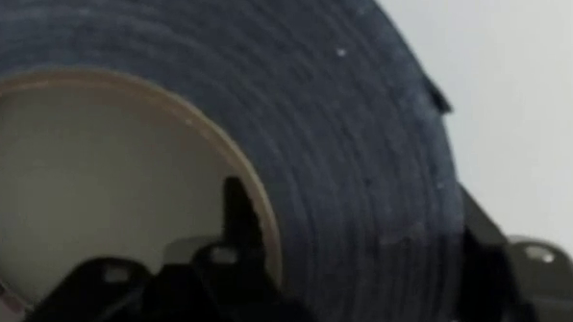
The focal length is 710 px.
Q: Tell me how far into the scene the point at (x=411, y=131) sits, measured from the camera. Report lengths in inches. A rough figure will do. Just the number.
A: 5
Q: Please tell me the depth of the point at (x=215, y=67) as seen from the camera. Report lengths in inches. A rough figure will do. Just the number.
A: 5
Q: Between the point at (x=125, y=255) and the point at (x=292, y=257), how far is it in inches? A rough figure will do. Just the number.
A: 3
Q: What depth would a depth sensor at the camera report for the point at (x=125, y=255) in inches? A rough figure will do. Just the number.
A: 7
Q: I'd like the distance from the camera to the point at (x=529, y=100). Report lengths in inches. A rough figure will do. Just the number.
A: 7
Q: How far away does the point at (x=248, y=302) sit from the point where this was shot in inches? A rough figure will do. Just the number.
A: 4
